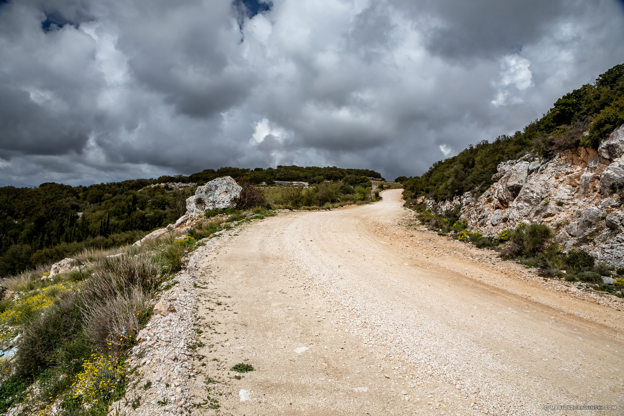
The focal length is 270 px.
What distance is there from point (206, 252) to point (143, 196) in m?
58.5

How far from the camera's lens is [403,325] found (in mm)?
5000

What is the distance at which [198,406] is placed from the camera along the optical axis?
3.04m

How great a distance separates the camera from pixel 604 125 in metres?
8.84

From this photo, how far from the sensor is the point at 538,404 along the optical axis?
3.19 metres

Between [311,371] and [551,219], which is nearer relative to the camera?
[311,371]

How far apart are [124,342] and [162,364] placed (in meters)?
1.03

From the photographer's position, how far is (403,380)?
3.60 meters

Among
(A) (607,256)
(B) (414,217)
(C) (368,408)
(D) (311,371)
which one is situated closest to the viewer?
(C) (368,408)

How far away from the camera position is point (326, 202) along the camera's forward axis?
1141 inches

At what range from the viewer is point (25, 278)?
37.9ft

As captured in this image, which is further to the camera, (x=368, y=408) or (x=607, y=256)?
(x=607, y=256)

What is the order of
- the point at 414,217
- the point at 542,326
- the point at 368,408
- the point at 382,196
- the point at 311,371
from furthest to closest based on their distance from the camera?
the point at 382,196 → the point at 414,217 → the point at 542,326 → the point at 311,371 → the point at 368,408

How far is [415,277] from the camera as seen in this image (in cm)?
760

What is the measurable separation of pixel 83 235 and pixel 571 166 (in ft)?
200

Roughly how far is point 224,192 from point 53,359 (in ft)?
50.1

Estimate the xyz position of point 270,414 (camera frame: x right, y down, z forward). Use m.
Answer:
(-0.45, 2.29, 3.00)

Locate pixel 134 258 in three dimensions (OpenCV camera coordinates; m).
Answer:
(-4.66, 1.32, 7.11)

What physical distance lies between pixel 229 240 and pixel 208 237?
1.09 metres

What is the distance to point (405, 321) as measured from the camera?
5141mm

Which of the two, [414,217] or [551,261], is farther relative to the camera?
[414,217]

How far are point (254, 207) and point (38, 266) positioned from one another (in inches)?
492

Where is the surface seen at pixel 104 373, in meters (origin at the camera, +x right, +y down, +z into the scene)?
(-2.64, 2.10, 3.45)
